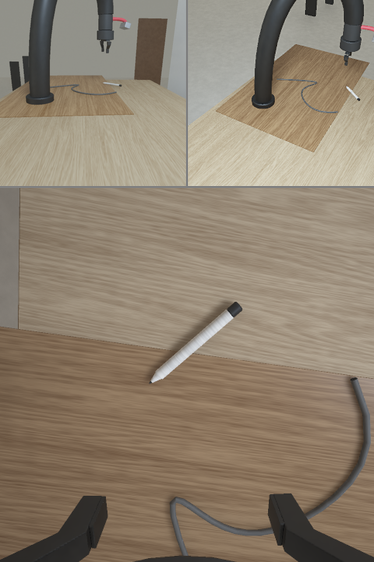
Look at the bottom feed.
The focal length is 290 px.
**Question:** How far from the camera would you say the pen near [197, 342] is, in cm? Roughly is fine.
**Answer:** 24 centimetres

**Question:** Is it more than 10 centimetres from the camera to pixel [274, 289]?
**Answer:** yep

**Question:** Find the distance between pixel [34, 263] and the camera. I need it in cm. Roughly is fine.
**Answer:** 25 centimetres

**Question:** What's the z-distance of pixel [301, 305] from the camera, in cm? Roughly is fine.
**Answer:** 24 centimetres

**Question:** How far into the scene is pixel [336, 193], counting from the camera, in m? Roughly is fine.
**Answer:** 0.22 metres

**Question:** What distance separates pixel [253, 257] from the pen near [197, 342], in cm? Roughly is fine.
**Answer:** 8 centimetres

